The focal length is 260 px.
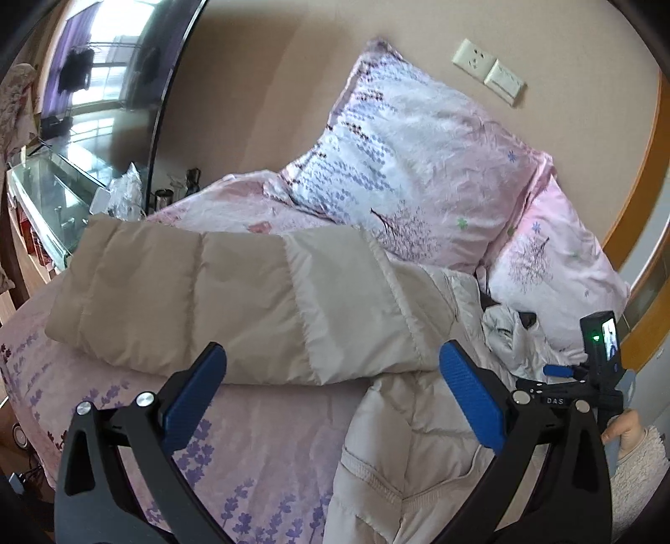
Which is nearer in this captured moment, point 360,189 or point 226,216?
point 226,216

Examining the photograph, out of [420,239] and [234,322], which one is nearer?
[234,322]

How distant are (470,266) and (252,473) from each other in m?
0.517

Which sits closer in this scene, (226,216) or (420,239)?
(226,216)

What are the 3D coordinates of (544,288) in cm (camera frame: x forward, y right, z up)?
(44.4, 48.0, -2.9)

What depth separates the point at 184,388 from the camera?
70 mm

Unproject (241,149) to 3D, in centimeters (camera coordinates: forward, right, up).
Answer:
(58.1, -23.7, 32.5)

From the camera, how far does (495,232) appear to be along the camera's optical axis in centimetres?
46.6

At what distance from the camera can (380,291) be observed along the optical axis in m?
0.247

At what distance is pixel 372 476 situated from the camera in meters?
0.130

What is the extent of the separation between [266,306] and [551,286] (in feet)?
1.964

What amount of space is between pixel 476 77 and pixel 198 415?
2.223 feet

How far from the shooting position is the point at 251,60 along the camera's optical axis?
434mm

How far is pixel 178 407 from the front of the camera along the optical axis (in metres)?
0.063

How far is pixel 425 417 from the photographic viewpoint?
18.8 centimetres

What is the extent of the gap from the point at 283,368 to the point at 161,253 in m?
0.149

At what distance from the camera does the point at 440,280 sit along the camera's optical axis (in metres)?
0.410
